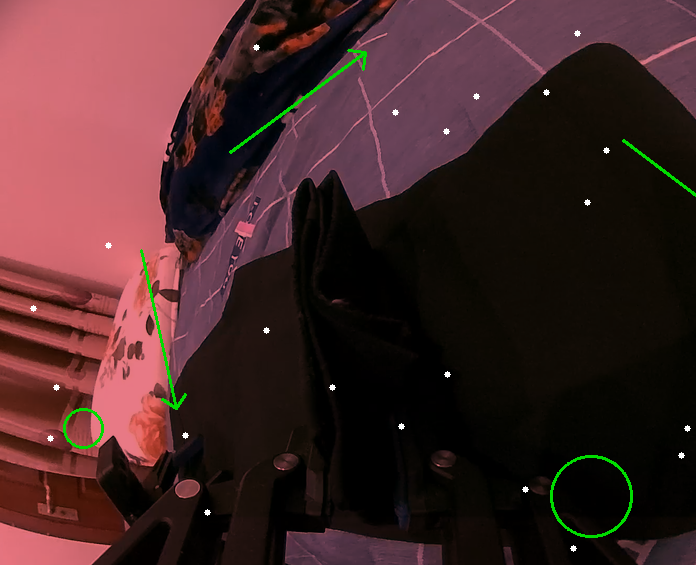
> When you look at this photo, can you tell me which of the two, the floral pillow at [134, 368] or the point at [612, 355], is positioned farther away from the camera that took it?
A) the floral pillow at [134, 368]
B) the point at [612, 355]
A
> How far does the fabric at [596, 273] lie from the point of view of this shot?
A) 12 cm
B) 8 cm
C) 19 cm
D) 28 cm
B
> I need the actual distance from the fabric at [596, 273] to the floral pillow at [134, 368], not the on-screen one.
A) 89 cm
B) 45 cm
A
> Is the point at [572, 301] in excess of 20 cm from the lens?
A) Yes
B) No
B
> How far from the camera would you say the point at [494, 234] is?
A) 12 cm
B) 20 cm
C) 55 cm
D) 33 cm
A
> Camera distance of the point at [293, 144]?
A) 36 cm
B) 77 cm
A
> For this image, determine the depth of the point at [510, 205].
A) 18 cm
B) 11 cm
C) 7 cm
B
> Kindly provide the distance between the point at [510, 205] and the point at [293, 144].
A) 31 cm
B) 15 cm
A
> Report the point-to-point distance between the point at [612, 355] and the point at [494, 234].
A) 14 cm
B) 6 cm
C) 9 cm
B
